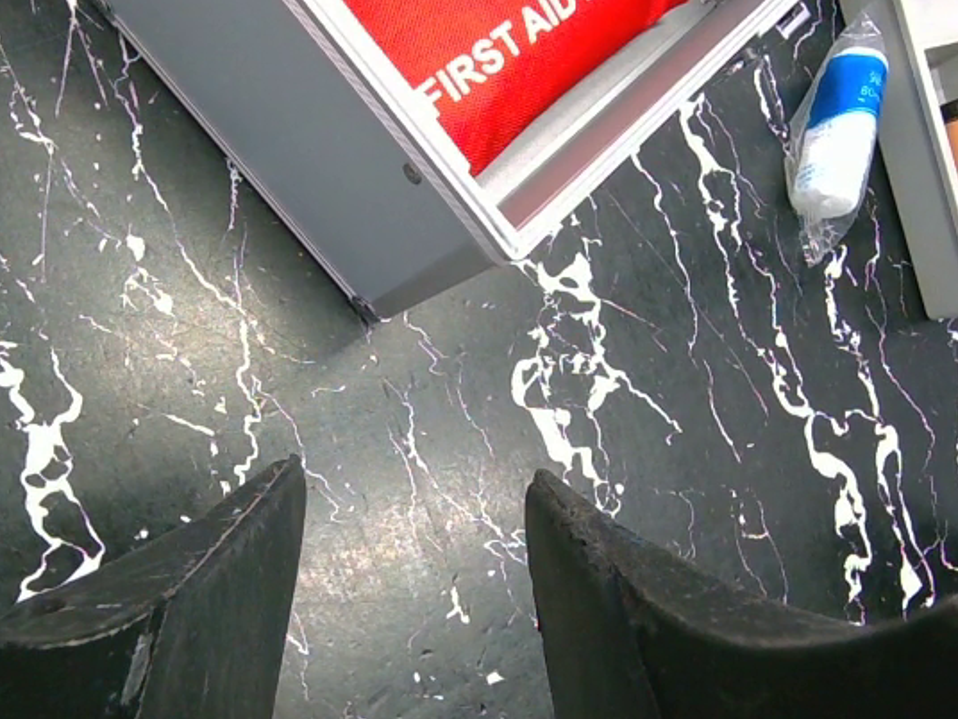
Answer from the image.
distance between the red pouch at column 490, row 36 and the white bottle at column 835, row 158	0.195 metres
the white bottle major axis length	0.088 metres
